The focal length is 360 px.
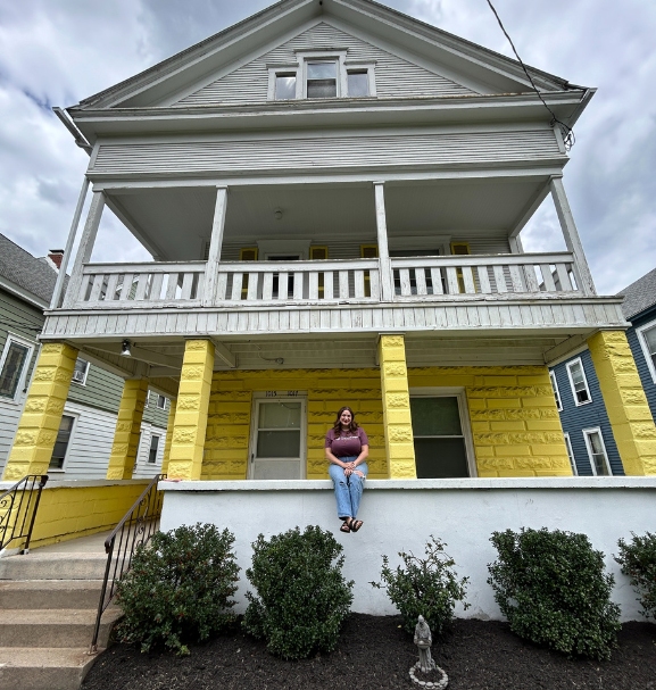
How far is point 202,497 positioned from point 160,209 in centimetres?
607

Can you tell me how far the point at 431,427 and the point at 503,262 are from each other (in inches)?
139

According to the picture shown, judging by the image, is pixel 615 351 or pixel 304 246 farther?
pixel 304 246

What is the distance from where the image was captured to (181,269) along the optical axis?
6164 mm

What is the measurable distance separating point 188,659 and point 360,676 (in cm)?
152

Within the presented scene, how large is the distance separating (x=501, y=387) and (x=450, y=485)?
3.92 m

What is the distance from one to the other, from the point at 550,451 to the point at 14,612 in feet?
27.5

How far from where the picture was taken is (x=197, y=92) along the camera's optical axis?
7.63 metres

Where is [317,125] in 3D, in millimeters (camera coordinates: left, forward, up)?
(194, 6734, 4158)

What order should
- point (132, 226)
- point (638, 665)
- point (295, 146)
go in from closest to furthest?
1. point (638, 665)
2. point (295, 146)
3. point (132, 226)

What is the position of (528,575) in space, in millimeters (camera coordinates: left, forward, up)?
(-1975, 3508, -2278)

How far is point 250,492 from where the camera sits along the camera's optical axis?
14.2ft

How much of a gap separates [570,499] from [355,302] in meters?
3.78

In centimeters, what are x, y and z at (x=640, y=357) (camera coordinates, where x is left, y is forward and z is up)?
(-1003, 1141, -40)

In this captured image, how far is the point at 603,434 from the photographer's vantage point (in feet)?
44.0

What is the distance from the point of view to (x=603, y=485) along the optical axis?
4215mm

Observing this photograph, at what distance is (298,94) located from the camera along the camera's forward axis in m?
7.62

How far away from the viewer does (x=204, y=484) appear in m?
4.39

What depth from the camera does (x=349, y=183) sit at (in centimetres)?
654

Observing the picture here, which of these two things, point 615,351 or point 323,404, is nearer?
point 615,351

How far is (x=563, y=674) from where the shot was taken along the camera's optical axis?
116 inches

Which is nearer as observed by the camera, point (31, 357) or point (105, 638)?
point (105, 638)

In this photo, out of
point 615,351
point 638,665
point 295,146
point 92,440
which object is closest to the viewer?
point 638,665
